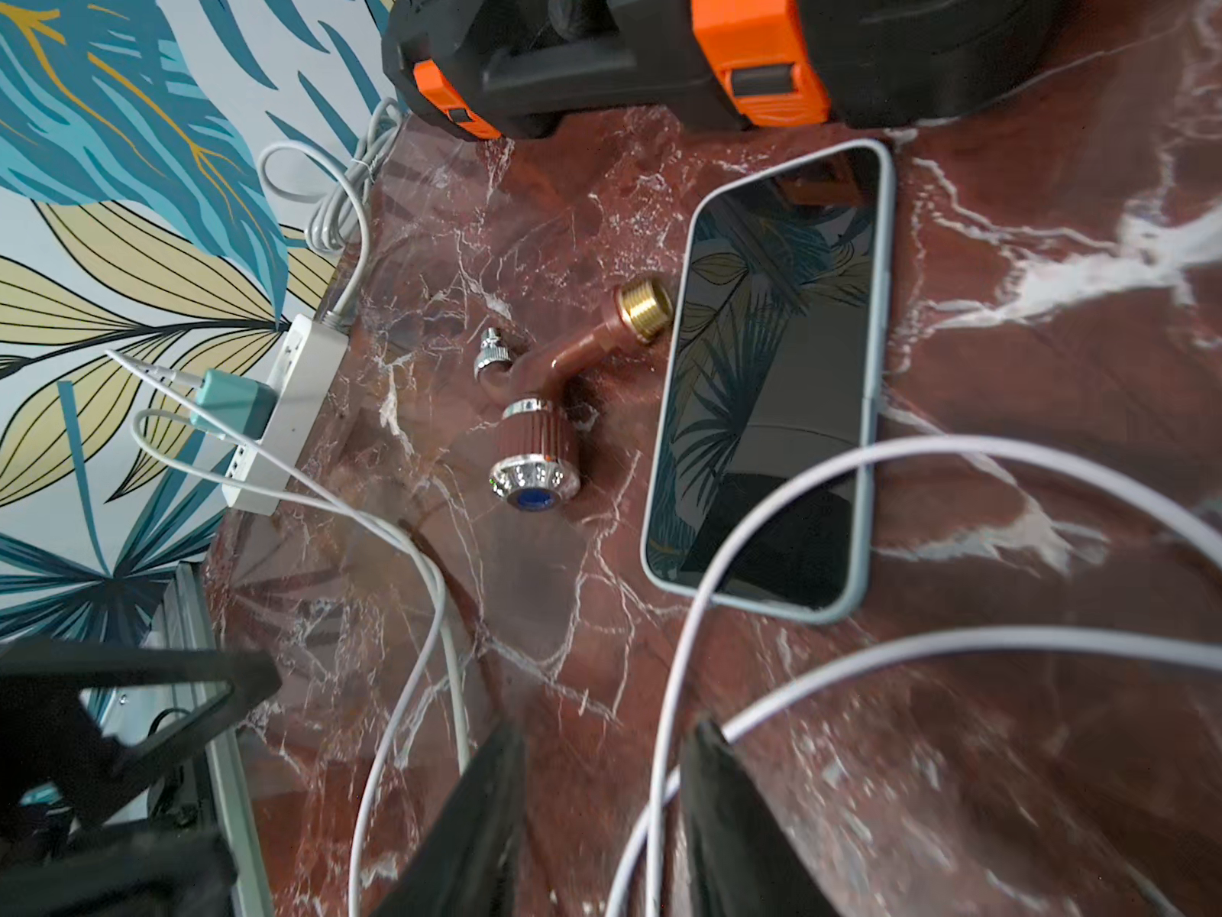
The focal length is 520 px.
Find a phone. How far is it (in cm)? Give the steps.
Location: (768, 381)
Edge pixels: (748, 610), (802, 156)
Size in the image = sqrt((802 - 748)**2 + (610 - 156)**2) = 457 px
Real size ~ 15.2 cm
Depth = focal length * real size / size in the image = 520 * 15.2 / 457 = 17.3 cm
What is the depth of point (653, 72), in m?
0.203
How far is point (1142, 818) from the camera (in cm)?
10.7
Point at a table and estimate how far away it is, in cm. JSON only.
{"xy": [1069, 396], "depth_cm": 13.2}
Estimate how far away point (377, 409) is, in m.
0.371
